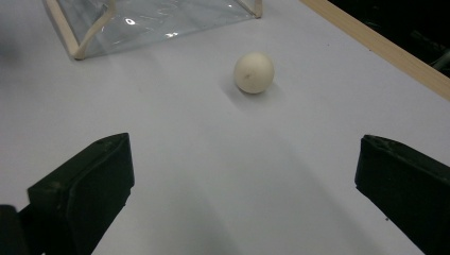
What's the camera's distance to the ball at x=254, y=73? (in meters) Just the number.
0.211
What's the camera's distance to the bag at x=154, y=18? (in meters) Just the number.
0.301
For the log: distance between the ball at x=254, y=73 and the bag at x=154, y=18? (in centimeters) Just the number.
17.6
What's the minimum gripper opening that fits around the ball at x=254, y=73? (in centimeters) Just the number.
3.8
